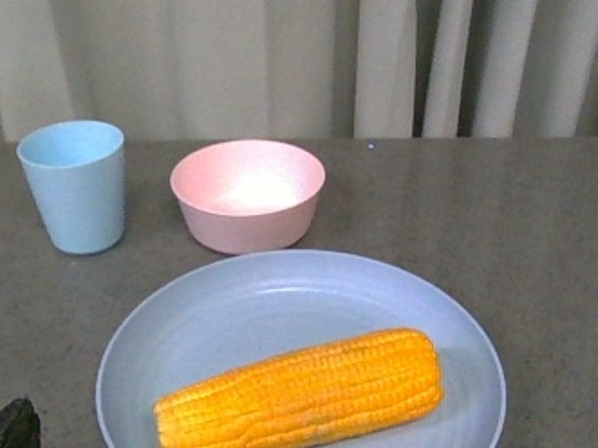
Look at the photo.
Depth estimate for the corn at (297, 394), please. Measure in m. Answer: 0.359
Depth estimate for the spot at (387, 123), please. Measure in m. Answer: 0.719
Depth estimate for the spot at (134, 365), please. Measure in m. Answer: 0.413
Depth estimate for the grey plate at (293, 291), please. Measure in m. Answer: 0.489
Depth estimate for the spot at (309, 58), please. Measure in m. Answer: 0.701
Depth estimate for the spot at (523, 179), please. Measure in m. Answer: 0.656
